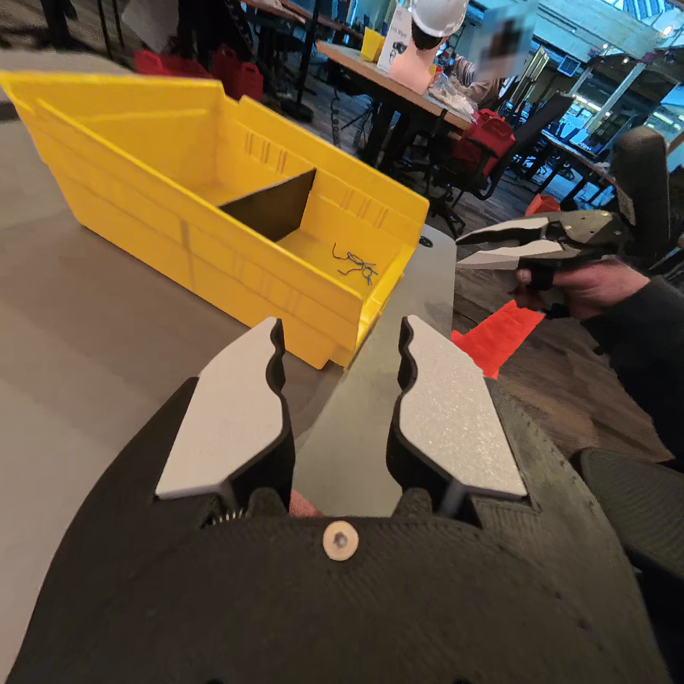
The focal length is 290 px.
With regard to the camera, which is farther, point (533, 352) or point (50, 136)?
point (533, 352)

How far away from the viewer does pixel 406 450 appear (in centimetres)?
6.9

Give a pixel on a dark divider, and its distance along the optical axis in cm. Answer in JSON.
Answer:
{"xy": [274, 207], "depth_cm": 29.6}

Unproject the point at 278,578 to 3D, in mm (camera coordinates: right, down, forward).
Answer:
(-10, 37, 45)

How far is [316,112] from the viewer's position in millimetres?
3540

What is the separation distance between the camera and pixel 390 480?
21.5cm

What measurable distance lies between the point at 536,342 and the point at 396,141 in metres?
1.837

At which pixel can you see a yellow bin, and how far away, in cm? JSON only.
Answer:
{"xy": [207, 229], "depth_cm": 19.1}

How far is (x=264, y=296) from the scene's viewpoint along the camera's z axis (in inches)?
8.35

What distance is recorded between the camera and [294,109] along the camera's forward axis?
3045 mm

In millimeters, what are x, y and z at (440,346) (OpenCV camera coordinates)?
(36, 2, 104)

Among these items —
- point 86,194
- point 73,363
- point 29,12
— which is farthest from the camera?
point 29,12

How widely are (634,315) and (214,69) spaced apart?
364.8cm

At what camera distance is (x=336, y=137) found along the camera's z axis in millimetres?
1809

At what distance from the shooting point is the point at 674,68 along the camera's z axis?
459.3cm

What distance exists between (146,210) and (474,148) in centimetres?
231.8

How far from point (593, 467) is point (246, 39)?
361.0 cm

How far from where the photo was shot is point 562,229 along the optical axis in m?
0.322

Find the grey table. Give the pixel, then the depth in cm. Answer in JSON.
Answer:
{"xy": [92, 370], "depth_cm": 19.3}

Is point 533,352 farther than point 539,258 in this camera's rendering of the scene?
Yes
